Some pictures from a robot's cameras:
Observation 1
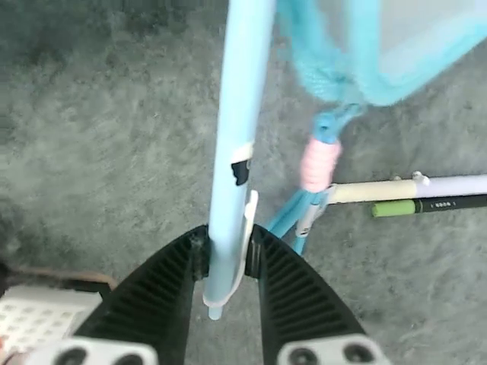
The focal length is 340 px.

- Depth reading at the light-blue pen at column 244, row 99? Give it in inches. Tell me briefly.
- Its depth is about 3.8in.
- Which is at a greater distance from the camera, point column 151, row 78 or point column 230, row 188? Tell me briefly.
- point column 151, row 78
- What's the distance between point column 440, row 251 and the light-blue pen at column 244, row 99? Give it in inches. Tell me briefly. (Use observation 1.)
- ~8.6in
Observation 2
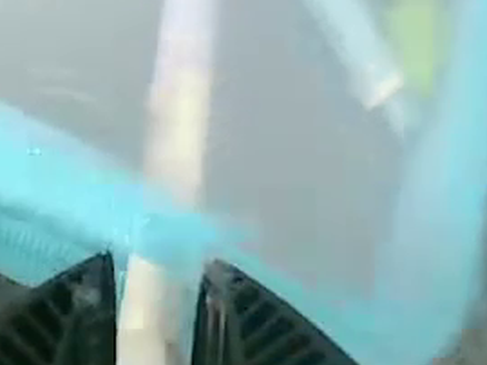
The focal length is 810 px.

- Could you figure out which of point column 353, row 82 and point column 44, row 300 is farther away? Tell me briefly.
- It's point column 353, row 82.
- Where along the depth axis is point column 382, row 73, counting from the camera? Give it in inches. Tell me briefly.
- Somewhere near 10.2in.
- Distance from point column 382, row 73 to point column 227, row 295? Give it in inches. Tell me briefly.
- ~6.3in
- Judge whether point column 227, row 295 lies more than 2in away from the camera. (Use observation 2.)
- yes
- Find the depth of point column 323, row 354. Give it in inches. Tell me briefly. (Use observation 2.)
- Around 3.9in.
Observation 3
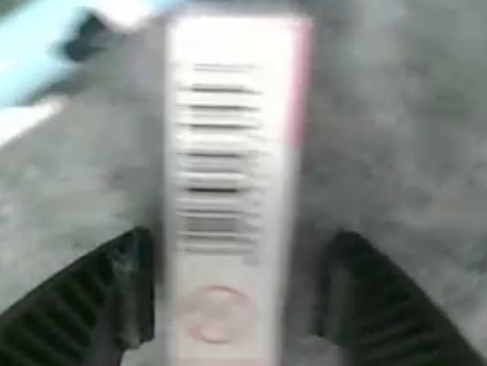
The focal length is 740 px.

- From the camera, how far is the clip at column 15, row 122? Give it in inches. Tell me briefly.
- It's about 4.1in away.
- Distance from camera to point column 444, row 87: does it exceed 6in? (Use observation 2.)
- yes
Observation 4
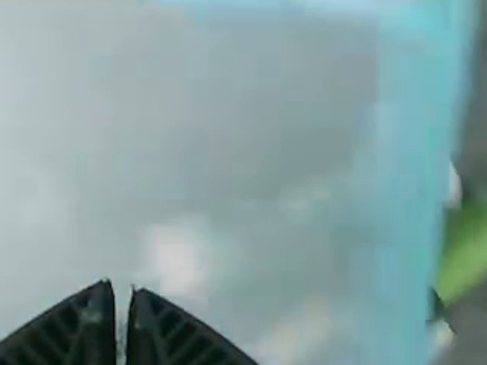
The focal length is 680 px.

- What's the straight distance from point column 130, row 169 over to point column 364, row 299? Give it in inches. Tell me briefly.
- About 3.0in, straight-line.
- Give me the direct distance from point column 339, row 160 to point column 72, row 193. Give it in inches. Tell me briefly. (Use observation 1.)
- I'd say 6.4in.
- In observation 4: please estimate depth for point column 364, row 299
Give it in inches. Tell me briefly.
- The camera is 7.9in from point column 364, row 299.
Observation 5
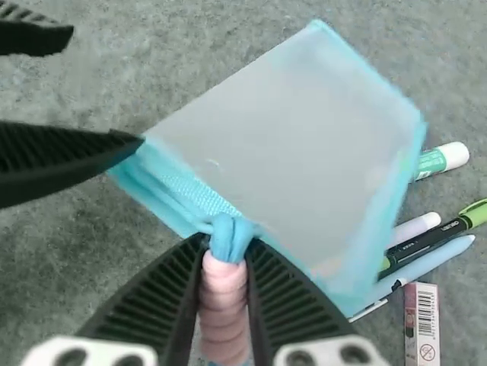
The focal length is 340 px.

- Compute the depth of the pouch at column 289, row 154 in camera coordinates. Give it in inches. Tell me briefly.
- 9.8in from the camera.
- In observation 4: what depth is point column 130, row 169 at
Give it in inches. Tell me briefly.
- I'd say 7.3in.
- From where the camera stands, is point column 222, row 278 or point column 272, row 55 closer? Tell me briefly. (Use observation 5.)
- That would be point column 222, row 278.
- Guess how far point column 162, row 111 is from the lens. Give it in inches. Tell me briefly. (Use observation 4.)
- I'd say 7.3in.
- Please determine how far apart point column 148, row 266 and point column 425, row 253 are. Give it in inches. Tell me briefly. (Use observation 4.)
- The distance is about 3.2in.
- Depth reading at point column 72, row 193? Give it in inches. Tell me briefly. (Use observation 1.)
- Roughly 8.0in.
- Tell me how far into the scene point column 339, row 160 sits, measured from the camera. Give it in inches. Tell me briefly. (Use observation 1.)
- Looks like 8.6in.
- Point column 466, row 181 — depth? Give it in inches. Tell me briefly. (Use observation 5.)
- Point column 466, row 181 sits about 11.1in away.
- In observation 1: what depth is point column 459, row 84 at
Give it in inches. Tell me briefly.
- It's roughly 8.3in from the lens.
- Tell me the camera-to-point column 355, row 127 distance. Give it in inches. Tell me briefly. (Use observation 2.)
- 9.9in from the camera.
